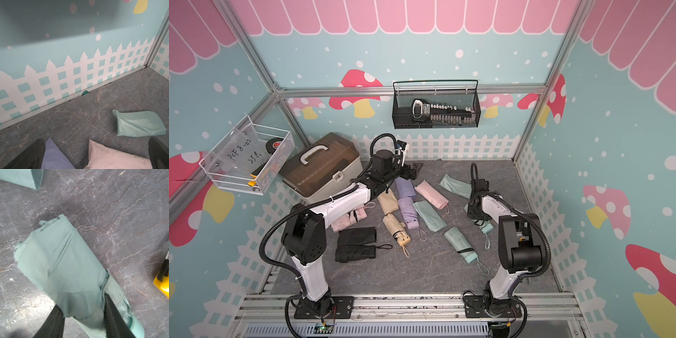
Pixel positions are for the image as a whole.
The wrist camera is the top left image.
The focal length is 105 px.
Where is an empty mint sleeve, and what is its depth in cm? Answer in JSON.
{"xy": [139, 123], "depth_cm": 35.0}
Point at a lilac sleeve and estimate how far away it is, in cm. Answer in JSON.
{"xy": [54, 162], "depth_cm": 25.3}
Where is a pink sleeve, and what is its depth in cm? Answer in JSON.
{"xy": [114, 164], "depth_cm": 25.6}
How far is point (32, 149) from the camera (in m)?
0.08
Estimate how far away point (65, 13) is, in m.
0.28
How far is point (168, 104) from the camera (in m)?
0.45
